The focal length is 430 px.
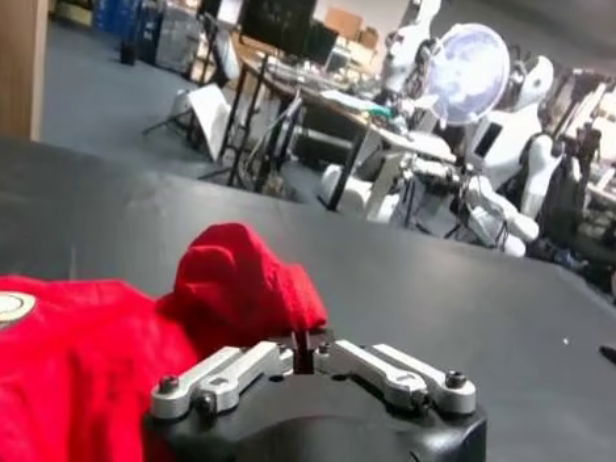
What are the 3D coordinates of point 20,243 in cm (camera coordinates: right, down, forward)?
(-24.0, 1.0, 34.4)

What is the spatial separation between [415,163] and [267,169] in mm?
768

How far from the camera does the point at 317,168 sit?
12.864 feet

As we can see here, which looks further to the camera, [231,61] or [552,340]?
[231,61]

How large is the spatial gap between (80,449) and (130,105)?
386.4cm

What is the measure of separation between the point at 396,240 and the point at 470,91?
1203 millimetres

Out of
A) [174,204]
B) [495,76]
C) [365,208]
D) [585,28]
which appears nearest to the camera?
[174,204]

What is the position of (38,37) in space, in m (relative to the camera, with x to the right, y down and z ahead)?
(-0.521, -0.374, 0.805)

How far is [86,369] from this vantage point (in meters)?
0.227

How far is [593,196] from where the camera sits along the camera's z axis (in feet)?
10.423

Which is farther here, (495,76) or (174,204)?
(495,76)

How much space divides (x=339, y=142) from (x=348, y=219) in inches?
131.88

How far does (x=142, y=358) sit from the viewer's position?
9.71 inches

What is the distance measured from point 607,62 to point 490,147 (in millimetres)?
5860

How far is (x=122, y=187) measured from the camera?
0.501 metres

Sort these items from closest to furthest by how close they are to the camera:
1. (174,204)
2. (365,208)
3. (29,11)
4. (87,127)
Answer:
(174,204)
(29,11)
(365,208)
(87,127)

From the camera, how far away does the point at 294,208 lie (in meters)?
0.641

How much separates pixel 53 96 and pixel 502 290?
350.2 centimetres

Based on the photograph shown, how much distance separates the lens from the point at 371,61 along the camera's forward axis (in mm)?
6699

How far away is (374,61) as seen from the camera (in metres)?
6.702

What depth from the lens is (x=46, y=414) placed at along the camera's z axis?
206 mm

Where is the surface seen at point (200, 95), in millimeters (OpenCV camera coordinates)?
(-768, -963, 3040)

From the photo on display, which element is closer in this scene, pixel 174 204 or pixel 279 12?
pixel 174 204
